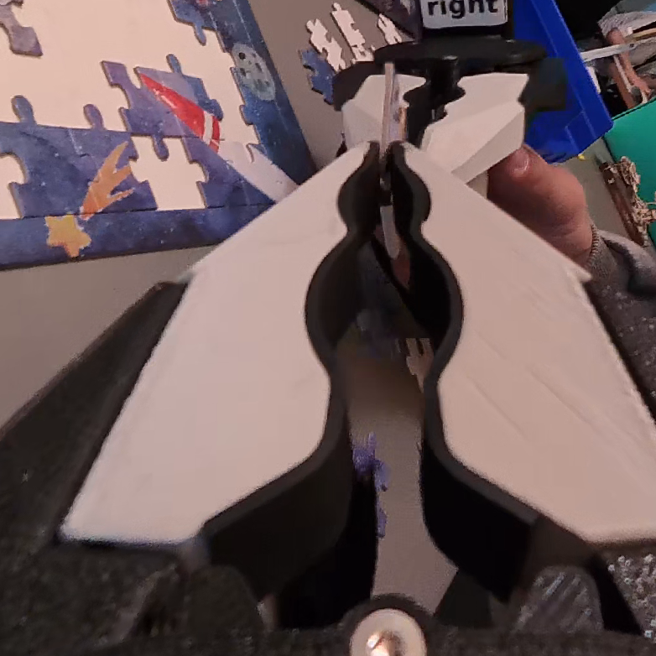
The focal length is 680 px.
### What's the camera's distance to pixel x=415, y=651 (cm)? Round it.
6 centimetres or so.

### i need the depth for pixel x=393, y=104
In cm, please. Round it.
The camera is 15 centimetres from pixel x=393, y=104.

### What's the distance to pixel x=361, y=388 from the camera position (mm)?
It's 323 millimetres away.

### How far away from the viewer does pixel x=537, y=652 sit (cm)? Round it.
Maybe 6 centimetres.

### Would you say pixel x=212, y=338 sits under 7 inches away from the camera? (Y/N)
Y.

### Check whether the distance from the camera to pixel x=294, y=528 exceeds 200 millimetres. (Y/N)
N.

